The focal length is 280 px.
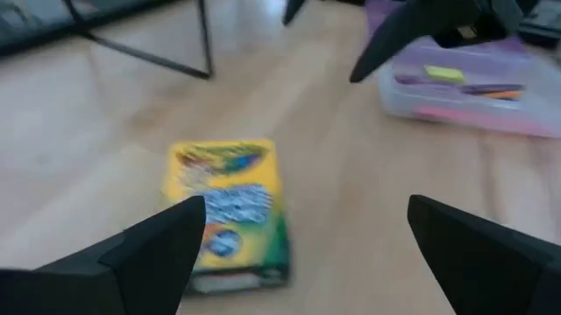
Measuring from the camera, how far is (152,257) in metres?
0.072

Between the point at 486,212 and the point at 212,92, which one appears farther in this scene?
the point at 212,92

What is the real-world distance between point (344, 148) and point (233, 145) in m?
0.106

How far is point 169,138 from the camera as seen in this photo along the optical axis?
242 millimetres

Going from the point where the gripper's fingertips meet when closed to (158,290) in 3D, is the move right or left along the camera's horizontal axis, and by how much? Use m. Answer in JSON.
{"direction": "left", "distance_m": 0.043}

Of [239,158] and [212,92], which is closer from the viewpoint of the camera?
[239,158]

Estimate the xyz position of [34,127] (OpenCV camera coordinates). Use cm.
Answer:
(-20.6, -2.7, 23.3)

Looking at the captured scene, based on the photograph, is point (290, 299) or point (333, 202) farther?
point (333, 202)

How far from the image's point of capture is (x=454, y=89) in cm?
36.2

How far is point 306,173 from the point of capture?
9.08 inches

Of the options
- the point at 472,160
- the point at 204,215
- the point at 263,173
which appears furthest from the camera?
the point at 472,160

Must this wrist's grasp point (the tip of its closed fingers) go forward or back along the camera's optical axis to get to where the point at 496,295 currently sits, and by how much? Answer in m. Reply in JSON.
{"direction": "back", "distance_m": 0.041}

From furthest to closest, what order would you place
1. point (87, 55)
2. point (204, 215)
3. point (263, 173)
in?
point (87, 55), point (263, 173), point (204, 215)

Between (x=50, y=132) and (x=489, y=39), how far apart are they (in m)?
0.339

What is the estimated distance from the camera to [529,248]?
64 mm

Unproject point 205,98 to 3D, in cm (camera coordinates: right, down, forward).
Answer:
(-8.0, -6.4, 29.2)

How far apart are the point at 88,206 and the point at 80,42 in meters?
0.274

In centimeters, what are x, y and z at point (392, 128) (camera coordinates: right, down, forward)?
(11.3, -3.3, 29.2)

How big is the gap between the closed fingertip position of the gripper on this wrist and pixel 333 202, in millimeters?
107

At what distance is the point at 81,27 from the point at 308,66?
0.964 ft

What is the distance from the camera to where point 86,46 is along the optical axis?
343 mm

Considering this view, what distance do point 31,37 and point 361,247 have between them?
413 millimetres

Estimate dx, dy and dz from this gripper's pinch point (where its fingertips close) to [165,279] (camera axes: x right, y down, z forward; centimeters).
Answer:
(-4.3, 1.4, -3.1)

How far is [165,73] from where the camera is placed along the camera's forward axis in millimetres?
321

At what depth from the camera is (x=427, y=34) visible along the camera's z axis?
6.98 inches

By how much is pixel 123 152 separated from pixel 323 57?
0.950 feet

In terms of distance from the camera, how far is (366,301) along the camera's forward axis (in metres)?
0.162
